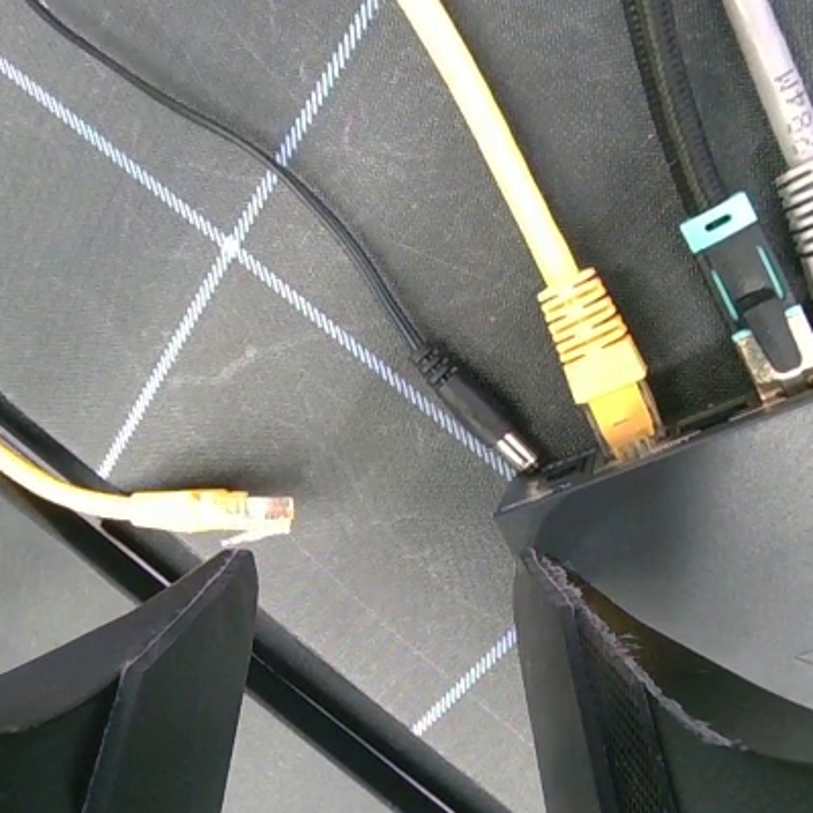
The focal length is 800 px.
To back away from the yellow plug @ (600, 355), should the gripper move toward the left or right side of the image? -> Left.
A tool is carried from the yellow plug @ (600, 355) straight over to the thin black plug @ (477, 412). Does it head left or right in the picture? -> Left.
